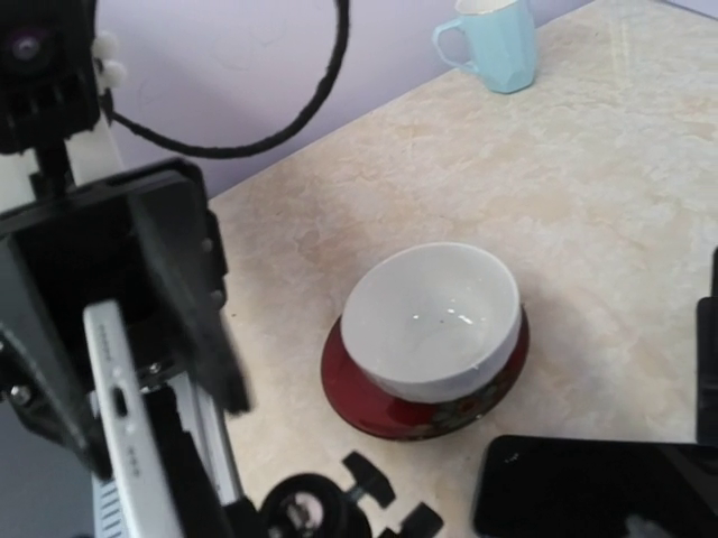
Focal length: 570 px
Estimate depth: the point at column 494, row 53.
60.3cm or so.

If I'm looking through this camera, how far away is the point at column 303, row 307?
The point at column 303, row 307 sits about 51.9cm away.

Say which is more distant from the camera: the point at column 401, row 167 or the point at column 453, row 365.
The point at column 401, row 167 is further.

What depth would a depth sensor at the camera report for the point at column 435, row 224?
53.3cm from the camera.

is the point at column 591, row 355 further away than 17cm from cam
yes

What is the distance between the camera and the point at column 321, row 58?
Looks like 71.8cm.

